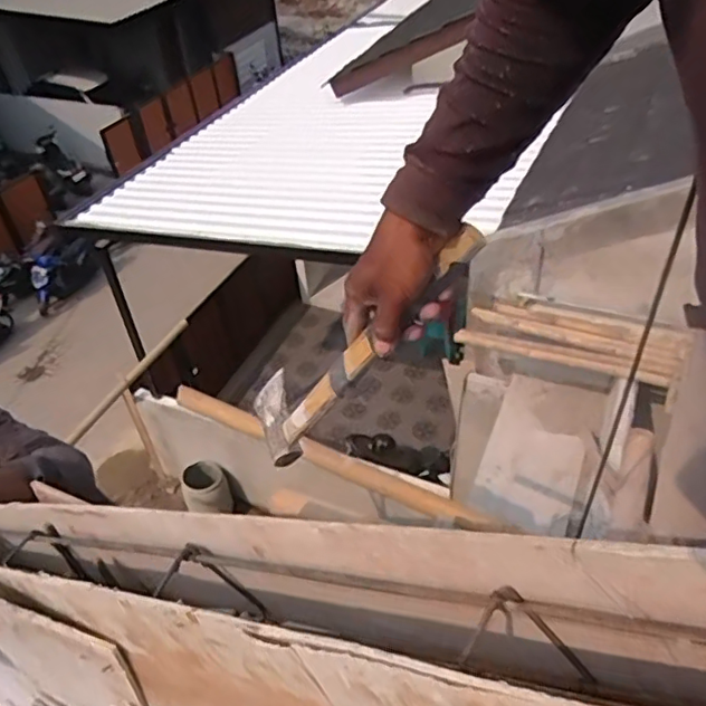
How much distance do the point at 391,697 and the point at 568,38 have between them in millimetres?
450

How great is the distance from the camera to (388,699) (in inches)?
15.50

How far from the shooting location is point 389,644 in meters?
0.563

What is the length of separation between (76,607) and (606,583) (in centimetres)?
49.9

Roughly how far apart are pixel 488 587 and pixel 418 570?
0.054 metres

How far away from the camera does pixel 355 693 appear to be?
1.355ft

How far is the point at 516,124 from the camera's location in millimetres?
465

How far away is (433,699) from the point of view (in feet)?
1.184

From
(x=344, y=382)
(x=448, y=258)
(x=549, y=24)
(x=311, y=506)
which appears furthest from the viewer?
(x=311, y=506)

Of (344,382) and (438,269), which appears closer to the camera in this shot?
(438,269)

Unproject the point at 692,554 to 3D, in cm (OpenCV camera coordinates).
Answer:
(18.0, 10.7, 33.6)

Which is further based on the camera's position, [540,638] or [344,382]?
[344,382]

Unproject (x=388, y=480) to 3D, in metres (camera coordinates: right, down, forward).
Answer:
(0.075, 0.273, 1.347)

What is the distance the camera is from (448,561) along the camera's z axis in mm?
437

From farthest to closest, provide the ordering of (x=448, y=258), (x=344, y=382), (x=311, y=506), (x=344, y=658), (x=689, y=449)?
(x=311, y=506)
(x=689, y=449)
(x=344, y=382)
(x=448, y=258)
(x=344, y=658)

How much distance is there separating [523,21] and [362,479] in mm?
1022

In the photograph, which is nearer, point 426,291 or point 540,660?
point 540,660

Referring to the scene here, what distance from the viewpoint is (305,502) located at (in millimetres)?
1276

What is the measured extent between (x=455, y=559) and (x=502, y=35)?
0.367 meters

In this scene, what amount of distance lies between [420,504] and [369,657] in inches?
37.20

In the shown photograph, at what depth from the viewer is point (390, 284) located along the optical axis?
0.507 metres

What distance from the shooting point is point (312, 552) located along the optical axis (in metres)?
0.529

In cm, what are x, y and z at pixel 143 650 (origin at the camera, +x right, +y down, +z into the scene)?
(-20.1, 28.6, 60.7)
